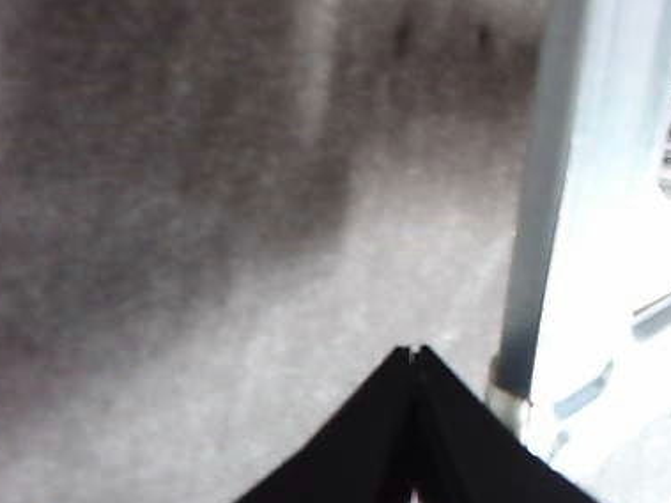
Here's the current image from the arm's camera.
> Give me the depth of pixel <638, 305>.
About 127 millimeters.
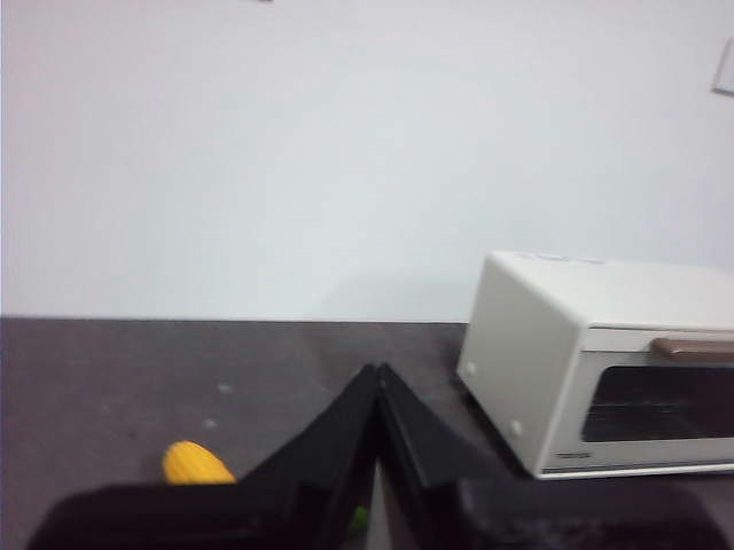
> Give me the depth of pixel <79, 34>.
About 629 millimeters.
